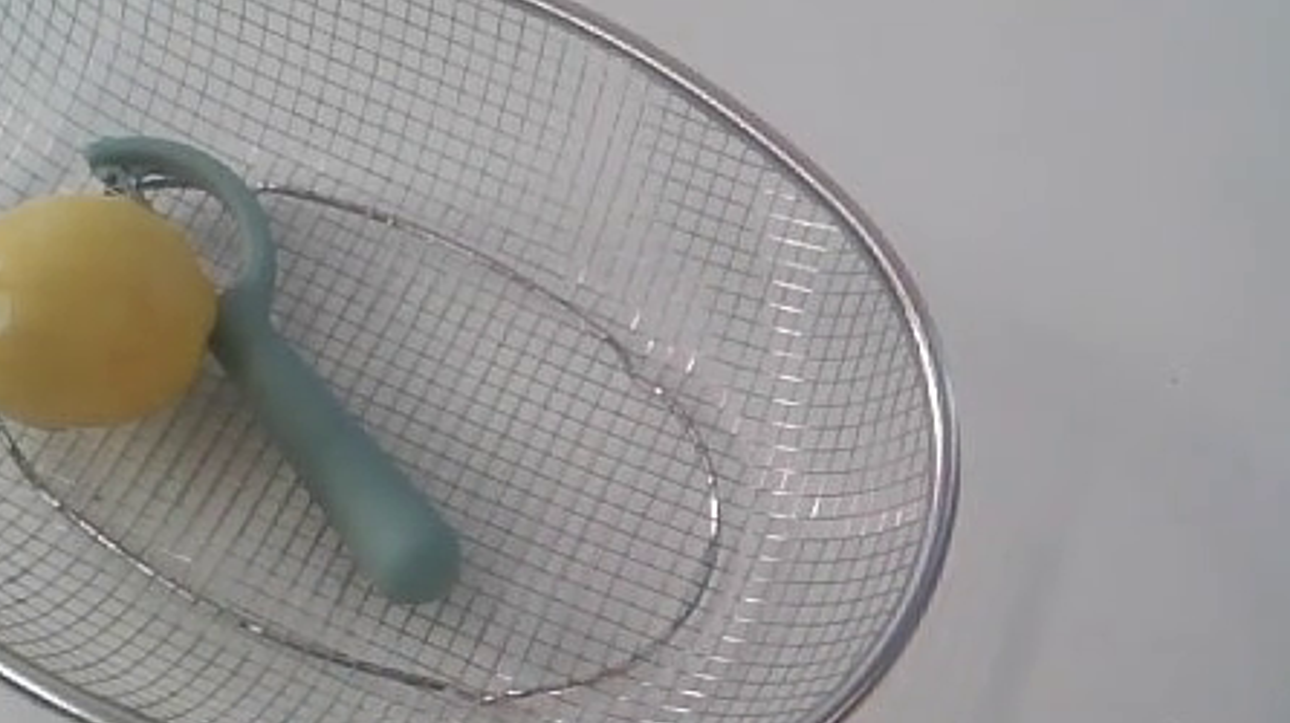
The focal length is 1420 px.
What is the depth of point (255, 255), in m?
0.398
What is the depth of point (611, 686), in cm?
36.8
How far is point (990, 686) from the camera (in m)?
0.377
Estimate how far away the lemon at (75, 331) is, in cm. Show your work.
Actual size ~ 5.5 cm
Endpoints: (75, 195), (75, 423)
Size in the image = 423 - 195 = 228 px
Distance = focal length * actual size / size in the image = 1420 * 5.5 / 228 = 34.3 cm
